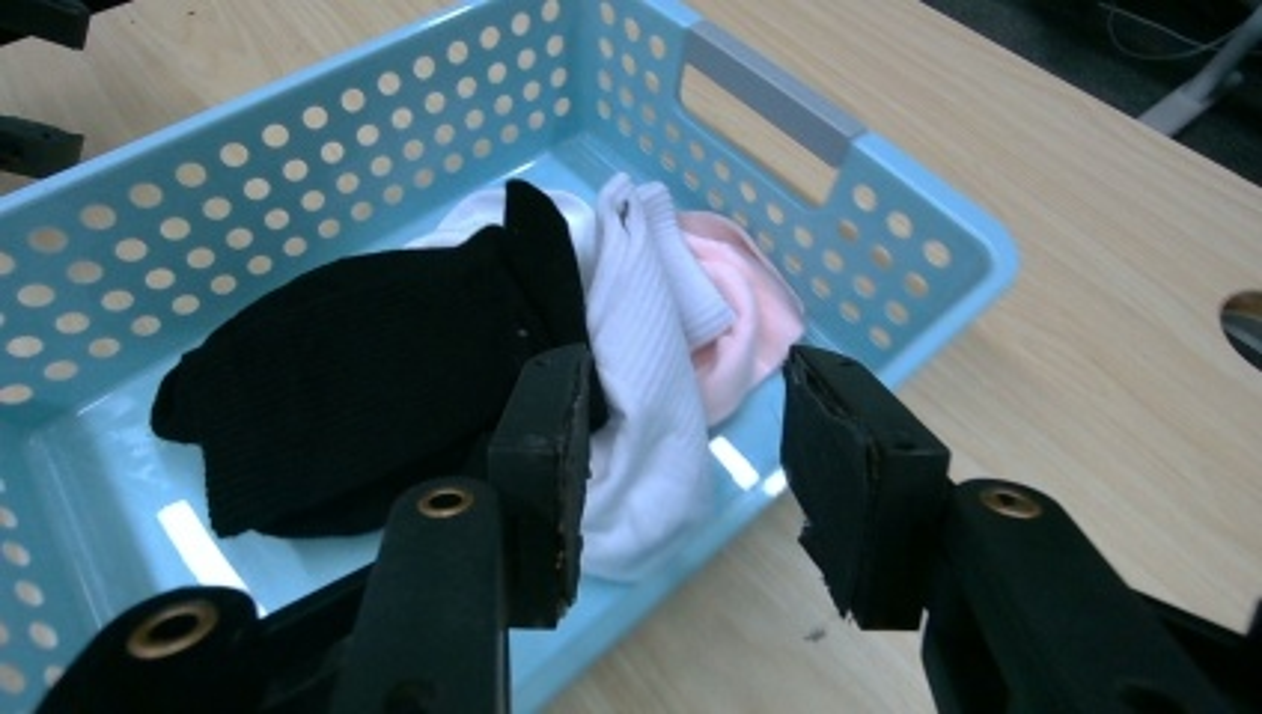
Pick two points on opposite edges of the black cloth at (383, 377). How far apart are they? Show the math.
Real size ≈ 13.9 cm
Edges: (206, 472), (579, 274)
Size in the image = sqrt((579 - 206)^2 + (472 - 274)^2) = 422 px
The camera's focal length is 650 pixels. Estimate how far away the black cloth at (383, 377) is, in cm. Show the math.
Depth = focal length * real size / size in the image = 650 * 13.9 / 422 = 21.4 cm
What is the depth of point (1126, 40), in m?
1.384
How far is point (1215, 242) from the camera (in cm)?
29.8
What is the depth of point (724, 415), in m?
0.237
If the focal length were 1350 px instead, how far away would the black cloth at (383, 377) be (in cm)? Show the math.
Depth = focal length * real size / size in the image = 1350 * 13.9 / 422 = 44.5 cm
